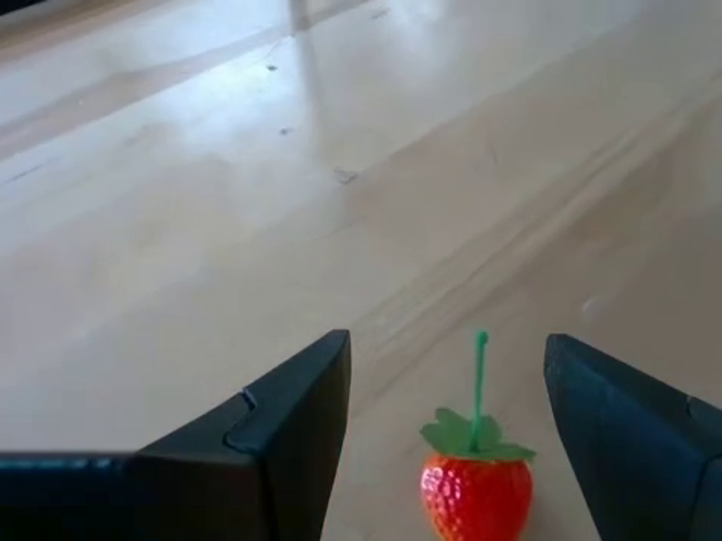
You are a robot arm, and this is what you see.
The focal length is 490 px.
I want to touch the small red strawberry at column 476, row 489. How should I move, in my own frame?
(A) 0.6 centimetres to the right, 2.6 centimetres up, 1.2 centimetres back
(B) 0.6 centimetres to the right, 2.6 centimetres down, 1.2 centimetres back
(B) 0.6 centimetres to the right, 2.6 centimetres down, 1.2 centimetres back

